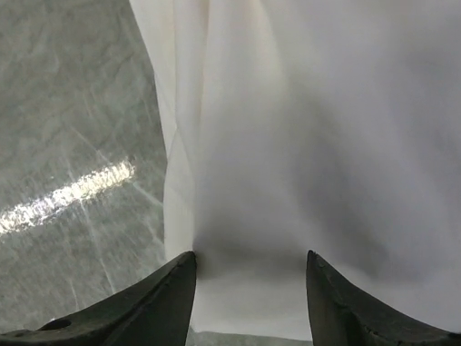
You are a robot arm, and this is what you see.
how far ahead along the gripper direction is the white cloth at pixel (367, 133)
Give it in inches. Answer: 2
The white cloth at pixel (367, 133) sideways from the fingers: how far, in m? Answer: right: 0.05
